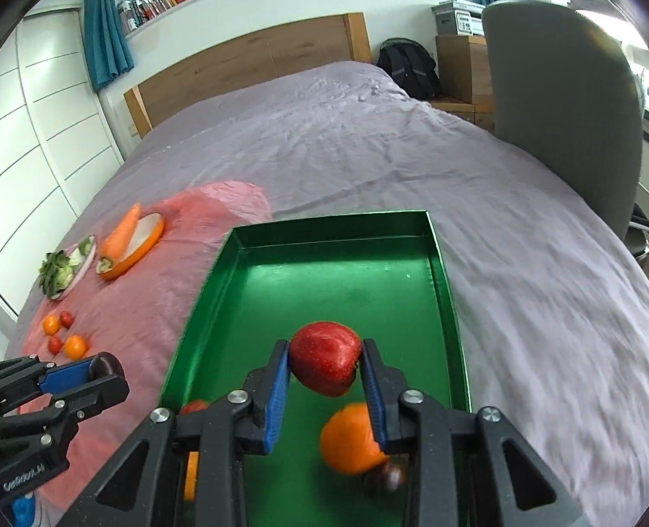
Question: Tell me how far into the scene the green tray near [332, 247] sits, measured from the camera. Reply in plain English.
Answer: The green tray near [332, 247] has a depth from the camera of 28.4 cm.

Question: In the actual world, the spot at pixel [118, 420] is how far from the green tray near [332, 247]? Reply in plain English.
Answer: The vector from the spot at pixel [118, 420] to the green tray near [332, 247] has a length of 28.9 cm.

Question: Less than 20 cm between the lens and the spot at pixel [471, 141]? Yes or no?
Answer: no

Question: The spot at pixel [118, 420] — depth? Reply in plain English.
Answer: The distance between the lens and the spot at pixel [118, 420] is 16.0 cm.

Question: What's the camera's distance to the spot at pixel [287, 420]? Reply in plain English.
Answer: From the lens, the spot at pixel [287, 420] is about 16.2 cm away.

